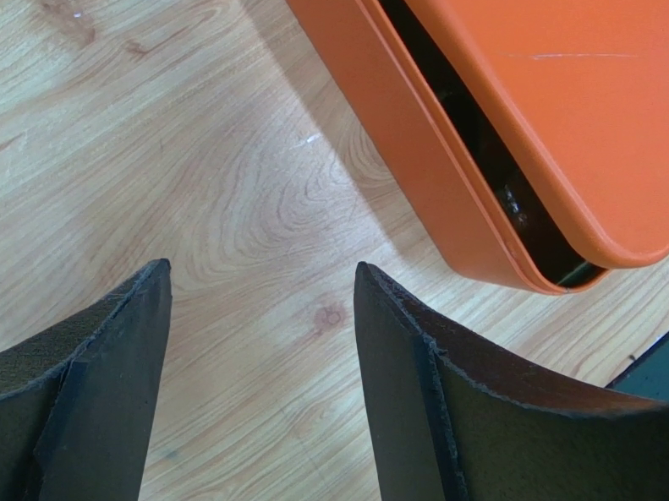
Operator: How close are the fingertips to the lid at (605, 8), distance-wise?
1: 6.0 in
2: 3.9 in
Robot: 1: 6.0 in
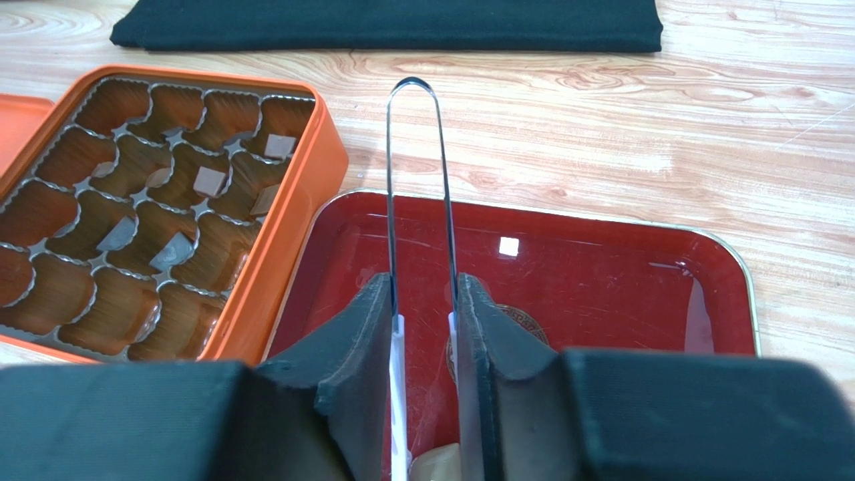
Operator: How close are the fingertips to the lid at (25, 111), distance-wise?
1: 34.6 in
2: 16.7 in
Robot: 2: 16.7 in
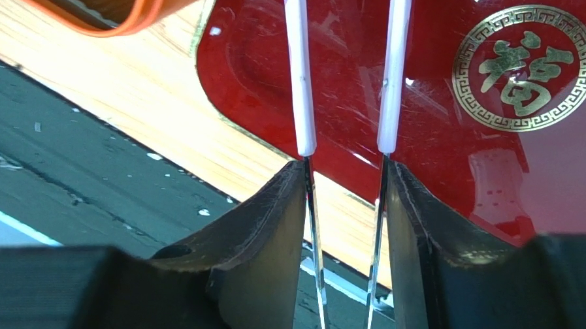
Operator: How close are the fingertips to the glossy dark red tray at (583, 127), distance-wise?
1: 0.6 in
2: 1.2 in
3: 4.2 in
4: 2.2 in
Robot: 3: 4.2 in
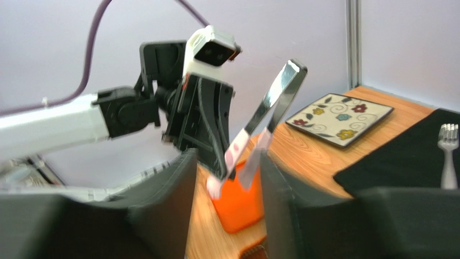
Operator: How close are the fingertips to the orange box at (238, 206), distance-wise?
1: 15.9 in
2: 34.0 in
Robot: 1: 15.9 in
